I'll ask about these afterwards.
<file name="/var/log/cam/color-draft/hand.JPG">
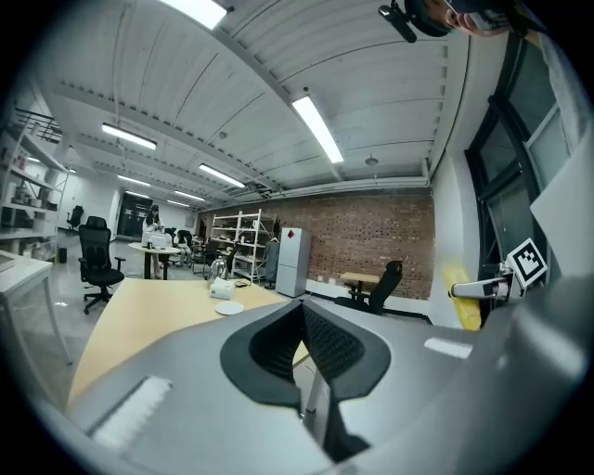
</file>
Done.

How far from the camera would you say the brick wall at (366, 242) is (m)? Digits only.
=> 2.72
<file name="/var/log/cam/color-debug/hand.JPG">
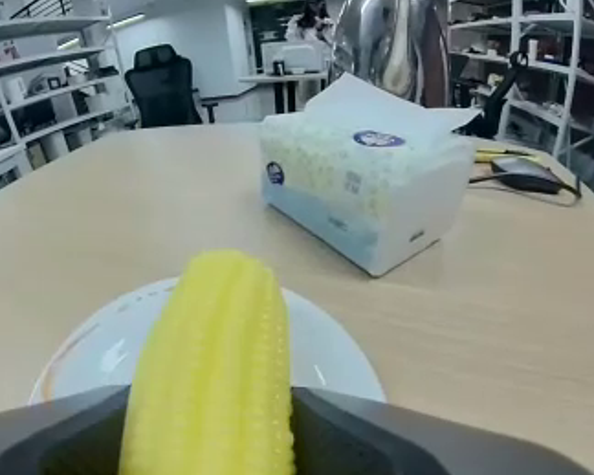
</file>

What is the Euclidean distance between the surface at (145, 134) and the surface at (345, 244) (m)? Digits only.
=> 0.59
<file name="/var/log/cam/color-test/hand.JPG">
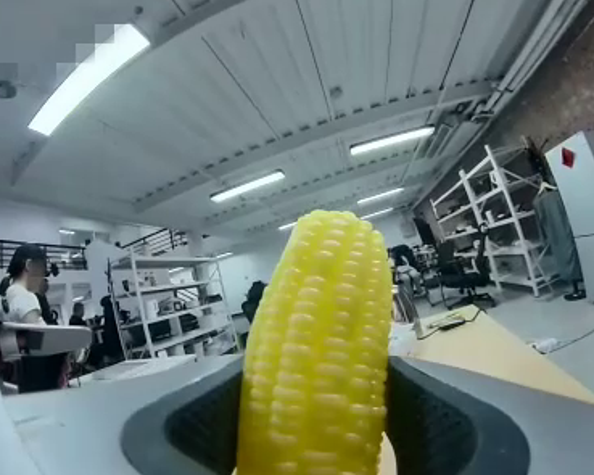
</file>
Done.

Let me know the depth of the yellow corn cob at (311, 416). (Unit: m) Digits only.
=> 0.06
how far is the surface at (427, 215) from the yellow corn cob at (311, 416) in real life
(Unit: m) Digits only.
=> 5.78
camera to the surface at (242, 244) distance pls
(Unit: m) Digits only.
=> 5.76
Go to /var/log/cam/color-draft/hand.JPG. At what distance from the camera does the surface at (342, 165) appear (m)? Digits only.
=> 2.63
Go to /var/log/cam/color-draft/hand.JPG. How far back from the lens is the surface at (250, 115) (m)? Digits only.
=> 1.59
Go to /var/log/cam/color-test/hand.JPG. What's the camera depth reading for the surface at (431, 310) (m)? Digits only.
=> 3.25
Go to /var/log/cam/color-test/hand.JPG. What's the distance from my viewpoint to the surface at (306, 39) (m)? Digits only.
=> 1.65
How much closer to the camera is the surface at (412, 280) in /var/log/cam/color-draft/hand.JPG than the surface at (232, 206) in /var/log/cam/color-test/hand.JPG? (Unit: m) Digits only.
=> 2.79
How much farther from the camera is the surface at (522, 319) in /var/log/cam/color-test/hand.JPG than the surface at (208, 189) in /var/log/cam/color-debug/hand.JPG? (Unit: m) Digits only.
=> 1.47
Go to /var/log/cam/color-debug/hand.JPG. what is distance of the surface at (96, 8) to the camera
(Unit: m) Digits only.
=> 2.66
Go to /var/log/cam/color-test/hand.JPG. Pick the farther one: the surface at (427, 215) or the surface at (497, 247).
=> surface at (427, 215)
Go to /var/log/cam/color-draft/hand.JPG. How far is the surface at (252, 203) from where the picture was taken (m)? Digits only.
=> 4.73
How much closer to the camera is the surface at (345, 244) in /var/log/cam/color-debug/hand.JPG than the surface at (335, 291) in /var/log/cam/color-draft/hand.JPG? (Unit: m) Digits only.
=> 2.72
